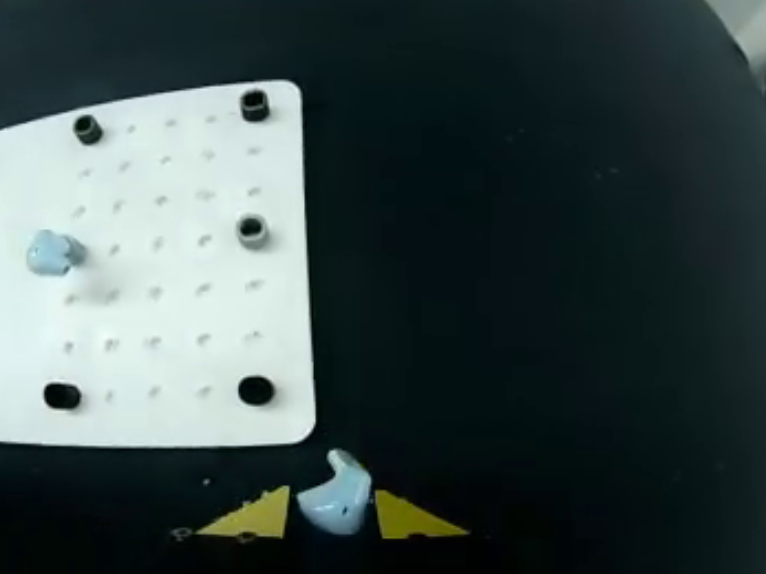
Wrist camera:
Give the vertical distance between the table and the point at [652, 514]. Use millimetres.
0

